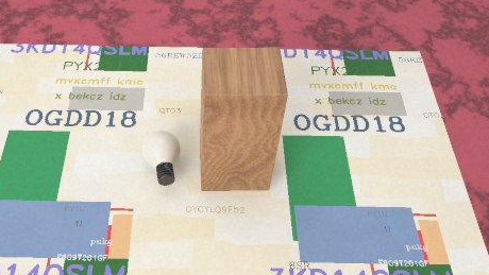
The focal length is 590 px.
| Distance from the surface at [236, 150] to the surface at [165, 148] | 2.2 in |
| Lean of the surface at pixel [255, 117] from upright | 0° |
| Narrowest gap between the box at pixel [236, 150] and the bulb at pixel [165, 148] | 0.6 in |
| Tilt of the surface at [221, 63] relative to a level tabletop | 0° |
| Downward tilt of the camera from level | 52° |
